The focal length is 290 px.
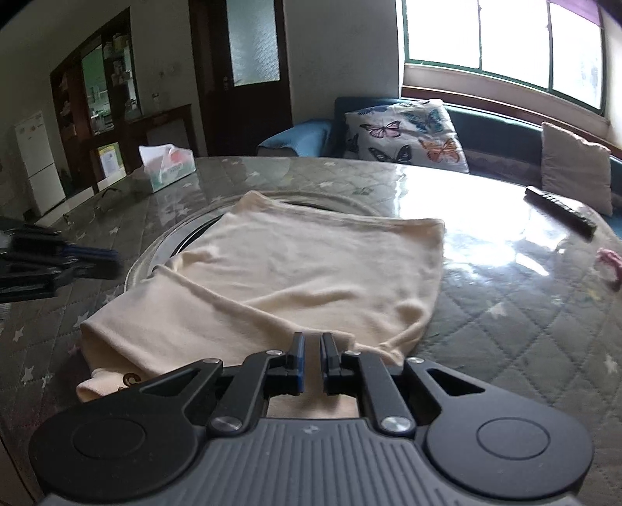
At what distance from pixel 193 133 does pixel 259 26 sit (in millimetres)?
1173

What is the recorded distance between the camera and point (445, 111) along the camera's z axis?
1.37 m

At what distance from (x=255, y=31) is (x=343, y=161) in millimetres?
2369

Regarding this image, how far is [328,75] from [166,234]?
187.8 centimetres

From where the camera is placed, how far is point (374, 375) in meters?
0.08

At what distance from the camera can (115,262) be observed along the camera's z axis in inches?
7.91

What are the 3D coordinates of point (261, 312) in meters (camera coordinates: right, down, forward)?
(-0.038, 0.033, 0.218)

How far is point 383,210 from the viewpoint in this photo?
38.6 cm

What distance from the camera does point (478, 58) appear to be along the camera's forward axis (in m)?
1.69

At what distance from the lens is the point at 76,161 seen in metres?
3.18

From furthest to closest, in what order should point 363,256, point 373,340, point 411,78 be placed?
1. point 411,78
2. point 363,256
3. point 373,340

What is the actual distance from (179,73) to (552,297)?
2.87 metres

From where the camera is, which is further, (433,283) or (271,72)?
(271,72)

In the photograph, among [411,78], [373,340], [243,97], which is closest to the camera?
[373,340]

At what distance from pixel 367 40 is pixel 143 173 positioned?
5.839ft

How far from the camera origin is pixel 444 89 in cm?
188.6

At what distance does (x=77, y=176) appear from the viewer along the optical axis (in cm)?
328.1

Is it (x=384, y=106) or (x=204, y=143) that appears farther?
(x=204, y=143)

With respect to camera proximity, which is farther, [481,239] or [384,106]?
[384,106]

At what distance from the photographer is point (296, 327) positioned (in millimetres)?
202

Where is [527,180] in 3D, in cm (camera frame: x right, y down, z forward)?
(138.8, -57.7, 139.9)

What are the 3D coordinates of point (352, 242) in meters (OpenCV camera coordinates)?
(0.047, -0.031, 0.322)

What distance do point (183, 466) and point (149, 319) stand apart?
0.21 meters
